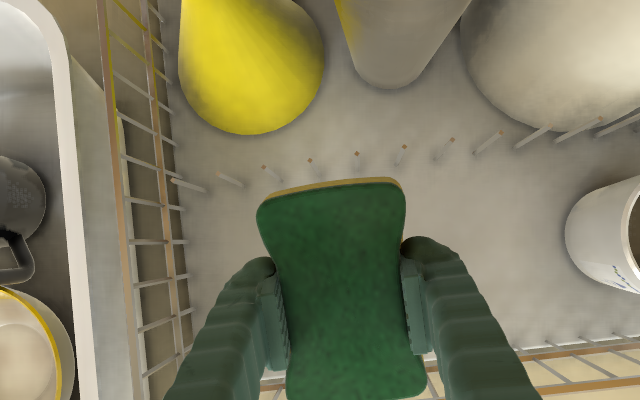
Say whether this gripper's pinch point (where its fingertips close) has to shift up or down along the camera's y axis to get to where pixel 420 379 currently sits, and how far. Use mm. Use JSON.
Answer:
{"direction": "down", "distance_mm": 35}

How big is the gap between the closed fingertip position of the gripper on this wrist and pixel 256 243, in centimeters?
17.7

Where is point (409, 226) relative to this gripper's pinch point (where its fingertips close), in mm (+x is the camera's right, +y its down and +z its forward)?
(58, -22, 158)

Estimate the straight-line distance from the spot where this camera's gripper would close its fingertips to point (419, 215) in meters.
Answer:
0.173

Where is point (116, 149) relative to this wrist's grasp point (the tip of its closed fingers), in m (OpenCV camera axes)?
(-0.129, -0.072, 0.064)

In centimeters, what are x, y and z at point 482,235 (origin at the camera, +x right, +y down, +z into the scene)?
(12.3, 2.7, 38.2)

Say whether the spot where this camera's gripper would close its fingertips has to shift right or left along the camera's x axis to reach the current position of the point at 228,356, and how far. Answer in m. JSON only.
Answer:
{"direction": "left", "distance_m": 0.038}

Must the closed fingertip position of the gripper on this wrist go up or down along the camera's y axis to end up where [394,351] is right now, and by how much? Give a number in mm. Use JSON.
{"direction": "down", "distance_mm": 22}

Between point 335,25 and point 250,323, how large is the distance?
0.957 ft

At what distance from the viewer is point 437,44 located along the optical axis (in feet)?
1.009

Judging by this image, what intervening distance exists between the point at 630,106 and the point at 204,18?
27.8 cm

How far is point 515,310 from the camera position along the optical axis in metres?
0.376

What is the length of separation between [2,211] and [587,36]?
0.390m

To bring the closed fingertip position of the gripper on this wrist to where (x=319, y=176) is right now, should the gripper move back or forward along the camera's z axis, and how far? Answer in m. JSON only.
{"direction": "forward", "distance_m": 0.159}

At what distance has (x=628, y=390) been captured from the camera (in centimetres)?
37.3

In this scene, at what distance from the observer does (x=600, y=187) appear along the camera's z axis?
37.8 centimetres

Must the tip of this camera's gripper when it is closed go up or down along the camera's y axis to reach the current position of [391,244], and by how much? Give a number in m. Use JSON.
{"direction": "up", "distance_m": 0.024}

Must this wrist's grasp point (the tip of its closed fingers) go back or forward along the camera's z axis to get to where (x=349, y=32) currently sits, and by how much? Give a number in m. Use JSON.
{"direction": "forward", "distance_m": 0.071}

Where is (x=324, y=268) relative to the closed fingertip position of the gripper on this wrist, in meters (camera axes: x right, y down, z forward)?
(-0.009, -0.014, -0.017)

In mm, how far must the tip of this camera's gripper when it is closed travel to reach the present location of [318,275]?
23
